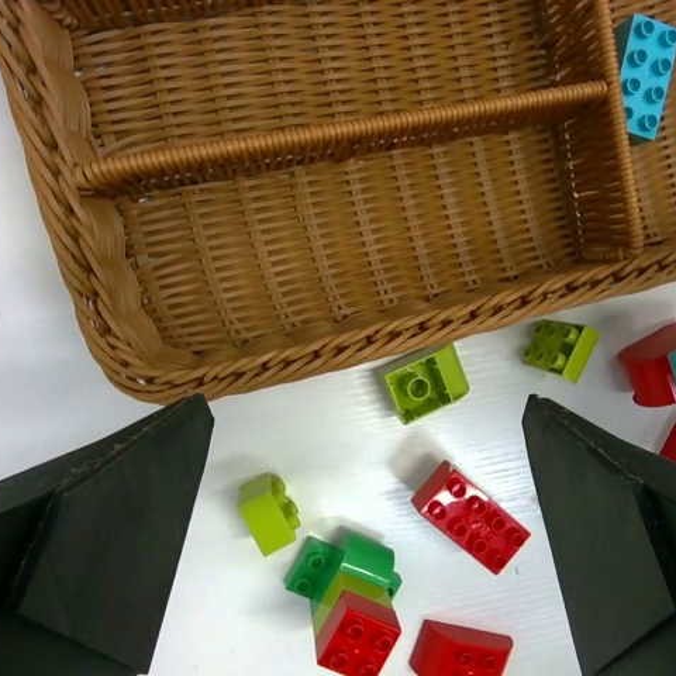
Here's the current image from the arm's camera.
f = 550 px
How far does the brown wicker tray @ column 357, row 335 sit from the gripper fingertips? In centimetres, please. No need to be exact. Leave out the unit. 11
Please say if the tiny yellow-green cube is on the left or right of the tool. left
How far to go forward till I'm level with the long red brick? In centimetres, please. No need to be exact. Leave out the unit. 4
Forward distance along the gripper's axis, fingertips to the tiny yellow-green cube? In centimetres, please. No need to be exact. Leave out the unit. 3
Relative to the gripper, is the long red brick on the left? no
